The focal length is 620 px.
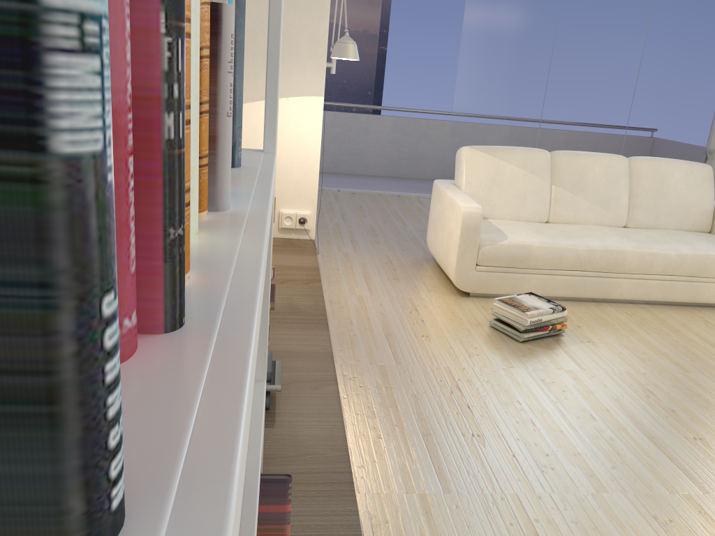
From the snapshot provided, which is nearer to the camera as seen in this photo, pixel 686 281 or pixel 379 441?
pixel 379 441

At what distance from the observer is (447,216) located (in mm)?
3917

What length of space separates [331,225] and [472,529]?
3.64 metres

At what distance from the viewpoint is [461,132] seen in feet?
21.8

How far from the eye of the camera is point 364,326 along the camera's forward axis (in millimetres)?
3215

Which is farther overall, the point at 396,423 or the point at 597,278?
the point at 597,278

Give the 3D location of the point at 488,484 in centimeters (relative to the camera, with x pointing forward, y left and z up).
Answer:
(203, -43, -71)

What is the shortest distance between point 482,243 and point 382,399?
1.51 metres

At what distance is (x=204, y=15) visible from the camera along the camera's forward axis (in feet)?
1.85

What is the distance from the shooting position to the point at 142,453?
9.8 inches

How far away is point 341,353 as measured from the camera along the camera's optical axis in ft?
9.45

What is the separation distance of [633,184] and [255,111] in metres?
2.64

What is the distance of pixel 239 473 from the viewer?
0.25m

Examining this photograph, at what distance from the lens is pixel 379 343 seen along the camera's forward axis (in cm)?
302

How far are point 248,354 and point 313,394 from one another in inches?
73.6

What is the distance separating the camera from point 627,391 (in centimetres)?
275

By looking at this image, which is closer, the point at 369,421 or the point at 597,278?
the point at 369,421

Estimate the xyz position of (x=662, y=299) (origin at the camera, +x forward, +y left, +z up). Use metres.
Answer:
(3.92, -1.93, -0.20)

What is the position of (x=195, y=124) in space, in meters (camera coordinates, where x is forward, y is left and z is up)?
(0.53, 0.14, 0.12)

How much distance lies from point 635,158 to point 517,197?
0.95m

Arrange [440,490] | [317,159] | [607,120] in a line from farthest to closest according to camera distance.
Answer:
[607,120], [317,159], [440,490]

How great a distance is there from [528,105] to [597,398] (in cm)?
465

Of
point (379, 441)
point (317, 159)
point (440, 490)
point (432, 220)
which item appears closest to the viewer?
point (440, 490)
